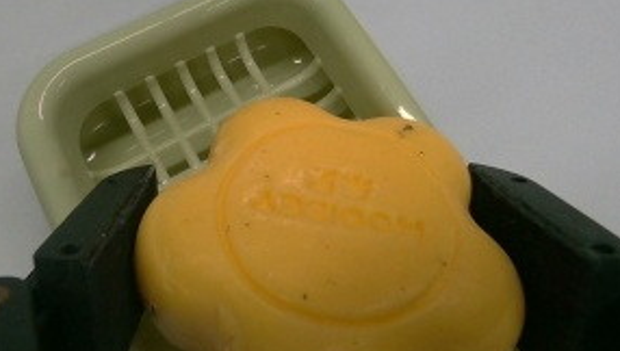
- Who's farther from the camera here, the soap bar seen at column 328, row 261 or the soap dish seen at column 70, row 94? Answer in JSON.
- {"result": "soap dish"}
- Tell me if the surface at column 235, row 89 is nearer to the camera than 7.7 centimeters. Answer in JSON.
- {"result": false}
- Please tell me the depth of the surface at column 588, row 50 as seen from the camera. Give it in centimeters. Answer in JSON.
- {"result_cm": 16.1}
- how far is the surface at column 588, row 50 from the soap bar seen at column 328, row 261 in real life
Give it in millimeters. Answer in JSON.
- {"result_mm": 140}
